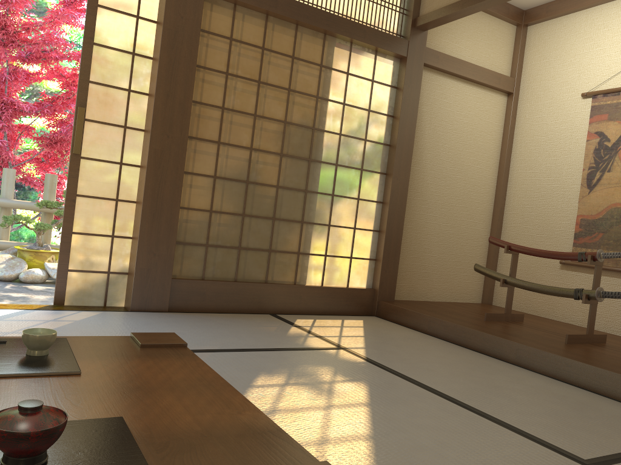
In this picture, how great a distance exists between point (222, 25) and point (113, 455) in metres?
3.54

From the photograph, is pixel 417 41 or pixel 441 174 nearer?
pixel 417 41

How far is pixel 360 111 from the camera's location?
4.48 m

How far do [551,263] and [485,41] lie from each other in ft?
7.11

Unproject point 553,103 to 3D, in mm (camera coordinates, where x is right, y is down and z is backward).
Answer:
(2238, -1190, -4943)

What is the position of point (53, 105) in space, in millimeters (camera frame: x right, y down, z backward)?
(-2941, -1455, -6158)

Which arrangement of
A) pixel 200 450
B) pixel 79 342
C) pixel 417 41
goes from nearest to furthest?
pixel 200 450 → pixel 79 342 → pixel 417 41

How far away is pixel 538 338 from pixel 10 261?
4465 mm

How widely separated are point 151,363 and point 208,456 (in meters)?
0.51

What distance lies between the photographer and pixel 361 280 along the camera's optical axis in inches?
182

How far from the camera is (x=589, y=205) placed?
14.9ft

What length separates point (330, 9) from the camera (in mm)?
4254

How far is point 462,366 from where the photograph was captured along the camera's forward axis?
10.2ft

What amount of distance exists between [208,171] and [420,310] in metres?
1.99

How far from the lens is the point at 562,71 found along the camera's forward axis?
4896mm

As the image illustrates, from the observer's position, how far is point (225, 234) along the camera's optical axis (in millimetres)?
3963

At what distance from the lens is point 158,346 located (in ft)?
4.81

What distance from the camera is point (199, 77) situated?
149 inches

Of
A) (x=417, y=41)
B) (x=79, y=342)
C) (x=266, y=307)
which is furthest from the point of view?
(x=417, y=41)

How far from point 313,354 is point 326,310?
142cm

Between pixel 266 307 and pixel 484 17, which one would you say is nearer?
pixel 266 307

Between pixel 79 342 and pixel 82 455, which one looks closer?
pixel 82 455

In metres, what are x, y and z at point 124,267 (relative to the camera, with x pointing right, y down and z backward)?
(-1.29, 0.24, -3.73)
